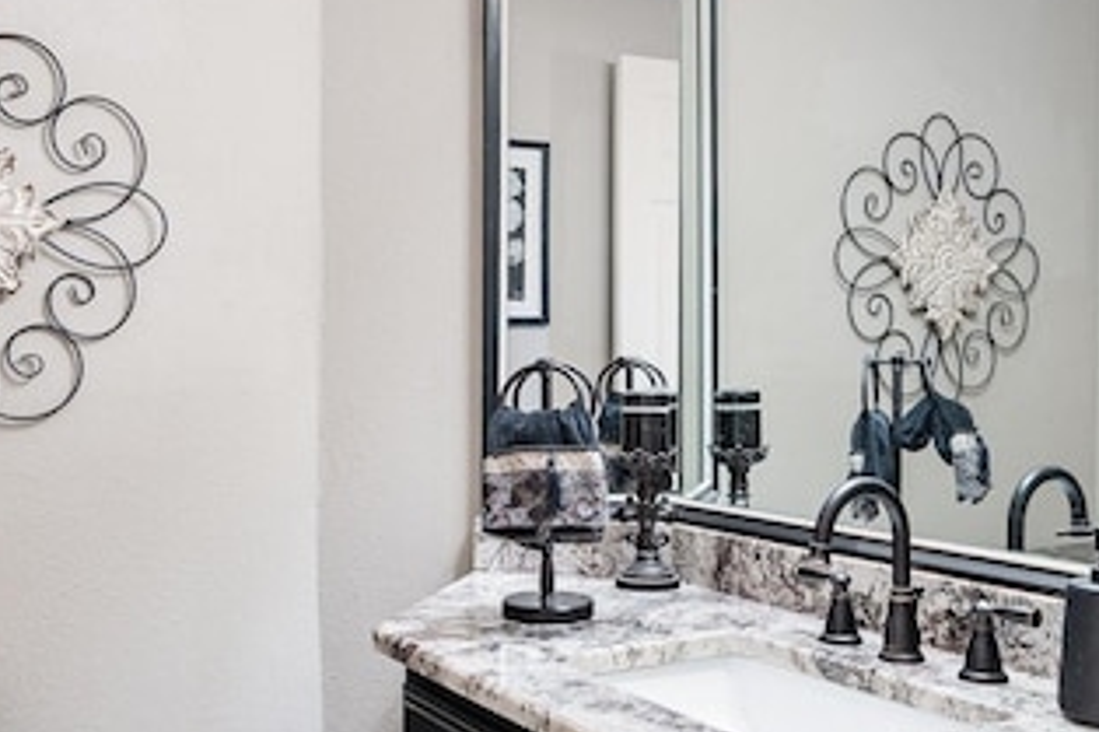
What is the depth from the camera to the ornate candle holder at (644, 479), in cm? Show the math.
Edges: (648, 394), (648, 591)
Actual span across the line of sight: about 36.1 cm
Span in the image = 591 - 394 = 197 px
Focal length: about 1240 px
Distance from the camera = focal length * actual span / span in the image = 1240 * 36.1 / 197 = 227.2 cm
